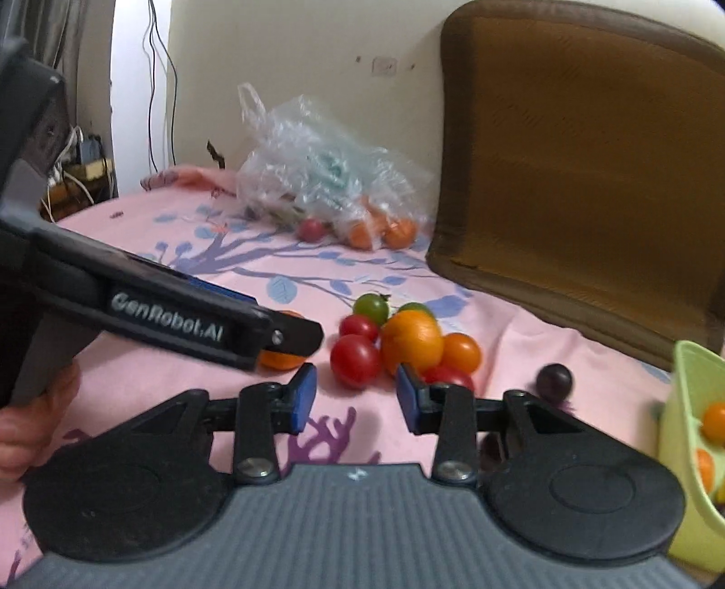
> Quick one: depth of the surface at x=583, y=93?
22.7 cm
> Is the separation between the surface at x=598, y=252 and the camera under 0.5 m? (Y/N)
Y
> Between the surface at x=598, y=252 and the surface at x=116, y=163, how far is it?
86.6 cm
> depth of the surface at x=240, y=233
37.8 cm
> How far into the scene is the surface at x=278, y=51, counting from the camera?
41.0 cm
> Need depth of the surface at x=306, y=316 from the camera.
24.5 cm
